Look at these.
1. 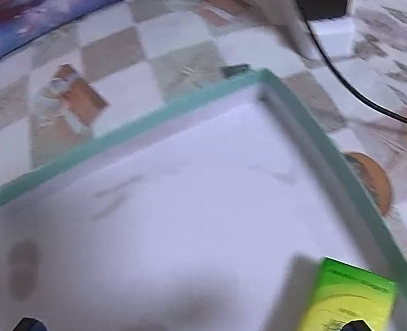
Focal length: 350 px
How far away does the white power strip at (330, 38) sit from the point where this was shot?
roughly 0.267m

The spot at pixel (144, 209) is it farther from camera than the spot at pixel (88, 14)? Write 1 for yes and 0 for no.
0

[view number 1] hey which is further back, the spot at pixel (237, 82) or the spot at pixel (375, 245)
the spot at pixel (237, 82)

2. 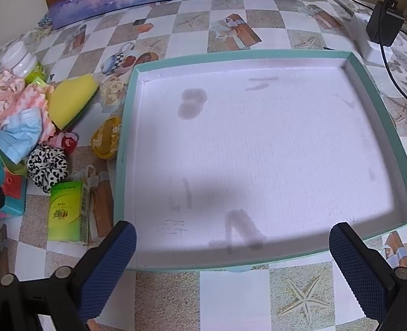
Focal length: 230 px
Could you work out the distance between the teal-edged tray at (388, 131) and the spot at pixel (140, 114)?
roughly 0.293m

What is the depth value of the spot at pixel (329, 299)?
roughly 0.165m

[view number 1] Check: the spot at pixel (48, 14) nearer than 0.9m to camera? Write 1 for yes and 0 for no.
1

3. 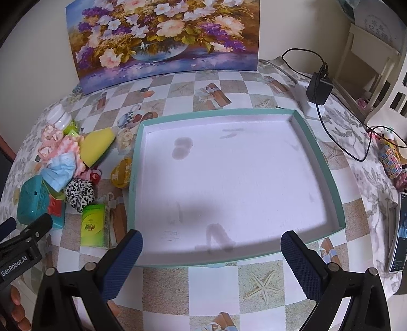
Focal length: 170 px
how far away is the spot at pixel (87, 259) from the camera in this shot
roughly 0.181m

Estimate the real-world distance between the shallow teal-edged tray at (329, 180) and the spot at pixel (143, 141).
roughly 0.315m

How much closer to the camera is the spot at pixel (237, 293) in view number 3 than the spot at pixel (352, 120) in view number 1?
0.091m

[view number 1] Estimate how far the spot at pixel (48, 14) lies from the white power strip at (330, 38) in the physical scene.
roughly 0.316m

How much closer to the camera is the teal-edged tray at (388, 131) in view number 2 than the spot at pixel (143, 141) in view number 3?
0.077m

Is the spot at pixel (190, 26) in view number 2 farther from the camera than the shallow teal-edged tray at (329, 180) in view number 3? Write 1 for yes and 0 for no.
1

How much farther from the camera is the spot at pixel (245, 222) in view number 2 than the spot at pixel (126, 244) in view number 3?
0.126m

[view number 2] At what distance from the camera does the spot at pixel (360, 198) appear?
roughly 0.195m

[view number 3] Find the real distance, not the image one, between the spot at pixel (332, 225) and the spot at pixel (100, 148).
roughly 0.386m

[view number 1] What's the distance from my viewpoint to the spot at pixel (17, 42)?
roughly 0.374m

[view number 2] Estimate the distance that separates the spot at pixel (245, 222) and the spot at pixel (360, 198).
roughly 0.121m

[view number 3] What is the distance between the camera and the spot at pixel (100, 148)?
roughly 0.239m

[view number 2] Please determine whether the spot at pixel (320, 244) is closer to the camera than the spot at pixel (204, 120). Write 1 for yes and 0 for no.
1

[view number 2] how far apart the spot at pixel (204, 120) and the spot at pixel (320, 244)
roughly 0.176m

